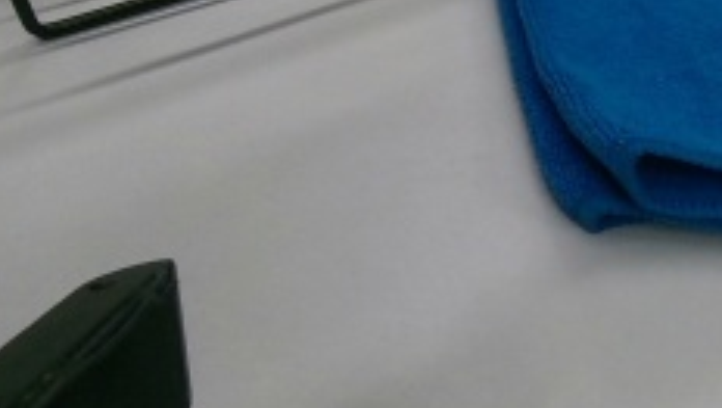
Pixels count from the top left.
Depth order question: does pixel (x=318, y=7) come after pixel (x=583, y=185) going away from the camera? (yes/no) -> yes
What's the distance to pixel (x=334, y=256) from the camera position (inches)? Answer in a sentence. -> In this image, the depth of pixel (x=334, y=256) is roughly 6.6 inches.
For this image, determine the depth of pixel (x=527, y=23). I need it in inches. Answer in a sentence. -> From the look of it, pixel (x=527, y=23) is 8.2 inches from the camera.
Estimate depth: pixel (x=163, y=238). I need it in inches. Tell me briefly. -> The distance from the camera to pixel (x=163, y=238) is 6.6 inches.
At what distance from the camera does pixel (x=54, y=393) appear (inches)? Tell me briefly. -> Along the camera's viewing axis, pixel (x=54, y=393) is 2.7 inches out.
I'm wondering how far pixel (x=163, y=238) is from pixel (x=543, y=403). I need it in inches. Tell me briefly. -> As the crow flies, pixel (x=543, y=403) to pixel (x=163, y=238) is 3.9 inches.
